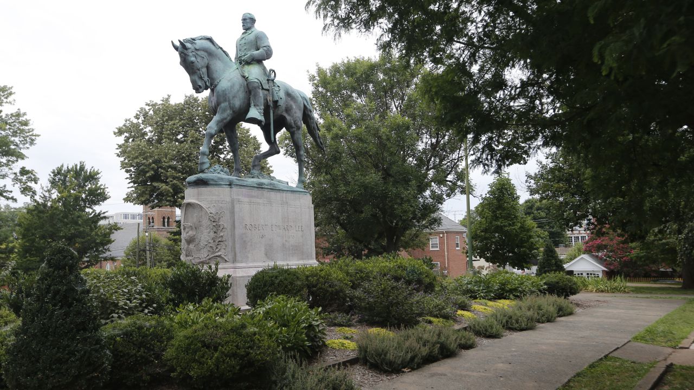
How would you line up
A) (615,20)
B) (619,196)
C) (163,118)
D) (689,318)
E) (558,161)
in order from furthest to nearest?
(163,118)
(558,161)
(689,318)
(619,196)
(615,20)

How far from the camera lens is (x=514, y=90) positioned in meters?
6.79

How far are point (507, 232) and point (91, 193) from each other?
33.5 metres

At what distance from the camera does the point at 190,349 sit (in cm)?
572

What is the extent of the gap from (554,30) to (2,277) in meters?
13.8

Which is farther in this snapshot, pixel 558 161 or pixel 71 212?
pixel 71 212

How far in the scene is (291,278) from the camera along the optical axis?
9453 mm

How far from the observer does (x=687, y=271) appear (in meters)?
30.5

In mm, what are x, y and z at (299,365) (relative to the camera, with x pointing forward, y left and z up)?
(6938, 657, -2370)

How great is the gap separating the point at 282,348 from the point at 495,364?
3458 millimetres

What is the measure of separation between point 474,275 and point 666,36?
53.8 ft

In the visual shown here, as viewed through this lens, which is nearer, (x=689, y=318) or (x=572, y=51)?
(x=572, y=51)

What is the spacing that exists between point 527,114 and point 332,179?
70.5ft

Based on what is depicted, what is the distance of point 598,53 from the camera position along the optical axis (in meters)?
3.70

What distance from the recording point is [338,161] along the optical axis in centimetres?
2825

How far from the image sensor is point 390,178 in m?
28.2

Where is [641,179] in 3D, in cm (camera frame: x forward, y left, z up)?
(625, -367, 20)

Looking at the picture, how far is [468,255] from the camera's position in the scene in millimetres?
24594

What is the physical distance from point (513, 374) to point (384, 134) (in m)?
21.4

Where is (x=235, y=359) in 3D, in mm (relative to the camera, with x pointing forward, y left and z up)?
(5645, 1262, -1861)

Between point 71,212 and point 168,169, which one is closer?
point 168,169

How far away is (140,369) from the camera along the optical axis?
5898 millimetres

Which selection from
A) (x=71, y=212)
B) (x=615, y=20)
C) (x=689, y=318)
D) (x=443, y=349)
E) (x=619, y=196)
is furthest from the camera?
(x=71, y=212)
